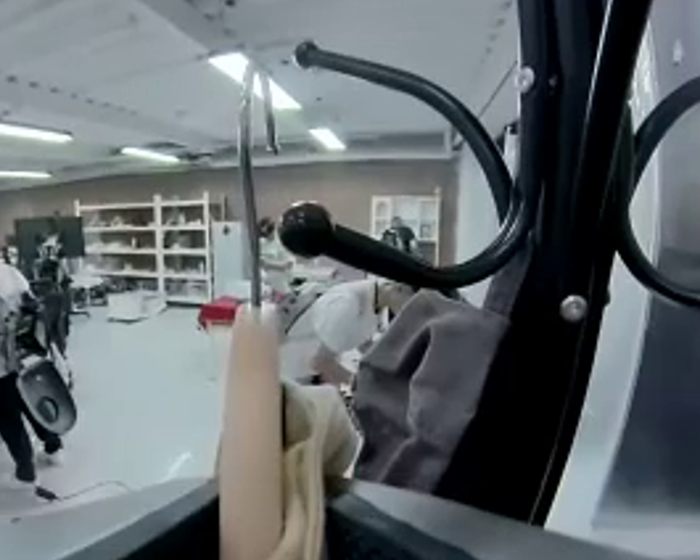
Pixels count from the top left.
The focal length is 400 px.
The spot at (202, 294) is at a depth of 197.6 in.
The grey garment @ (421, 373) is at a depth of 9.0 in.
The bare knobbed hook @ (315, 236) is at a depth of 5.9 in.
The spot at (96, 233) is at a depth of 179.4 in.
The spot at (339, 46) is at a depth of 107.7 in.
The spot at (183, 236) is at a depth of 189.5 in.
